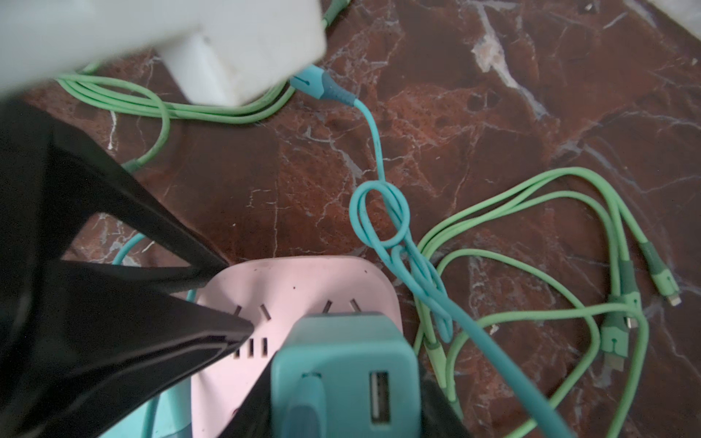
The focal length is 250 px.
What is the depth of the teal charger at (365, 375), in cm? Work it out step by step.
True size ~ 4.0 cm
Edges: (271, 375), (418, 375)
Size in pixels = 418 - 271 = 147 px
Distance from the camera = focal length * true size / size in pixels = 250 * 4.0 / 147 = 6.8 cm
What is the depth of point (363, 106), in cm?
14.9
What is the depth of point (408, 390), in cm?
6.5
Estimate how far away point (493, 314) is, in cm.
14.8
